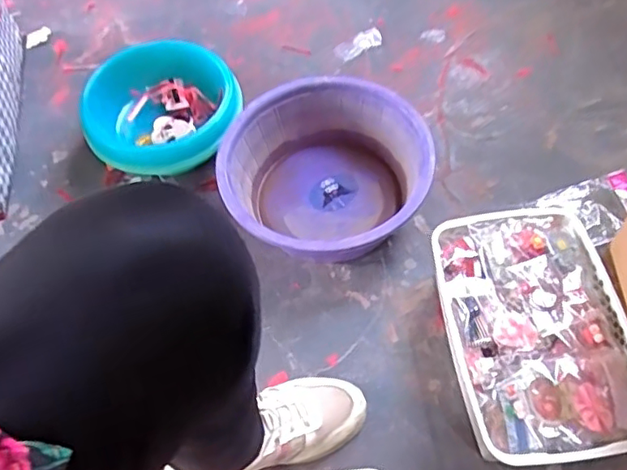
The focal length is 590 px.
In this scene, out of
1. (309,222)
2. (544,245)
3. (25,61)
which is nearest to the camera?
(544,245)

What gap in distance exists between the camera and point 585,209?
84.8cm

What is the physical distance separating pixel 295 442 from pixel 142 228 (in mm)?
412

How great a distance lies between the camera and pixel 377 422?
721mm

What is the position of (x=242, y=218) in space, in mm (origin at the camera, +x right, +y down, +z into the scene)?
(-93, -22, 764)

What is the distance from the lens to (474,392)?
65.1cm

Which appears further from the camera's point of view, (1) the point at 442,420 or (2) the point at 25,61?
(2) the point at 25,61

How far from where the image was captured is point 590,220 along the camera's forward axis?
827 millimetres

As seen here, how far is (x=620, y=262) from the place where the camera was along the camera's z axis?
66.6cm

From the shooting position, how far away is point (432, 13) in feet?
3.55

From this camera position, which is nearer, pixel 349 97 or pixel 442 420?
pixel 442 420

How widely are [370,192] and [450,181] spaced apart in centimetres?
12.5

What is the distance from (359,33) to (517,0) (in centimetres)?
31.7

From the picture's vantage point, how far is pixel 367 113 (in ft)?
2.91

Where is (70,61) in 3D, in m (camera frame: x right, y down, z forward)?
(-0.453, -0.324, 1.104)

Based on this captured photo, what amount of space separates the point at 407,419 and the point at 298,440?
0.475 feet

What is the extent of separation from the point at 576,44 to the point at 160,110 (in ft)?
2.43

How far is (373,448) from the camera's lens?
0.71 meters

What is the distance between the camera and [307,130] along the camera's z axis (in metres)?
0.92

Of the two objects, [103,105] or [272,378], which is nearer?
[272,378]

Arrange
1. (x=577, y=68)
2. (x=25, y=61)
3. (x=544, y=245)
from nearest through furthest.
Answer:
(x=544, y=245), (x=577, y=68), (x=25, y=61)

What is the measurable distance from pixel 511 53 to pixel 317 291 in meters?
0.56

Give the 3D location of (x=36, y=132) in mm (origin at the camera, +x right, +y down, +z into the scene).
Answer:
(-474, -175, 1010)
